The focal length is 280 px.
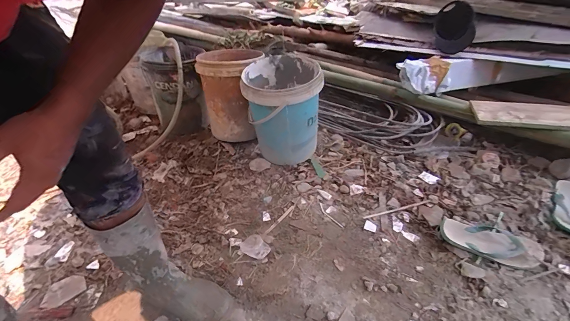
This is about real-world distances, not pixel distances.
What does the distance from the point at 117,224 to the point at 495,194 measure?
121.3 centimetres

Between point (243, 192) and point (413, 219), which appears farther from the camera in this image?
point (243, 192)

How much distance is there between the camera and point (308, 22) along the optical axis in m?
2.166

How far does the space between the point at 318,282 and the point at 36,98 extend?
75.6 centimetres

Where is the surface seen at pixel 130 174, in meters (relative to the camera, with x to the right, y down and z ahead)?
(-0.306, 0.028, 0.559)

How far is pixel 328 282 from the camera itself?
81.1 centimetres

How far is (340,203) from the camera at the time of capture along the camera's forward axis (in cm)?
103.7

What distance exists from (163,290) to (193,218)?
33.4 cm

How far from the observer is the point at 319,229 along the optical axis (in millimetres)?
953

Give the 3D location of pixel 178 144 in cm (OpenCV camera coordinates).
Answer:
(-51.9, -7.6, 137.5)

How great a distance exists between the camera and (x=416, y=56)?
1.485 m

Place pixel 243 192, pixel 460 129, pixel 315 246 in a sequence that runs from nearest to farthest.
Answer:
pixel 315 246, pixel 243 192, pixel 460 129

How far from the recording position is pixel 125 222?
577 mm

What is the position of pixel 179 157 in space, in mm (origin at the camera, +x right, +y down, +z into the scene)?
(-478, -12, 1282)

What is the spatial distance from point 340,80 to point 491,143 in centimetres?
78.5

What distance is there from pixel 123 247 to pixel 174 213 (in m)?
0.439

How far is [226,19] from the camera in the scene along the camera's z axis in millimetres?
2473

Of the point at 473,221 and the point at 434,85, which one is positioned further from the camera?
the point at 434,85

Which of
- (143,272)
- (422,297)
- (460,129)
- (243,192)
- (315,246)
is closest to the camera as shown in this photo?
(143,272)

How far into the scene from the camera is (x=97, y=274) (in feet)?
2.827

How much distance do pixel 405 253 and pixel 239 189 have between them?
631 millimetres

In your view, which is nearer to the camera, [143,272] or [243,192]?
[143,272]

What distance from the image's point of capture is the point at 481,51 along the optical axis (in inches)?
54.60
